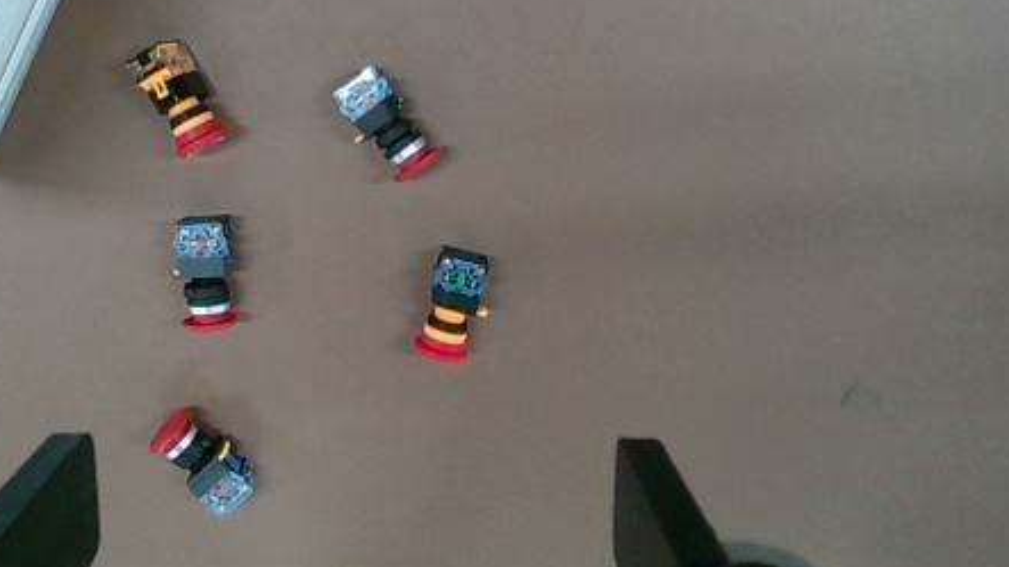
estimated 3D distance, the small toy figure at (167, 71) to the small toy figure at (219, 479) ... 30 cm
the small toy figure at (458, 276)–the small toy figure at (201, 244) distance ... 18 cm
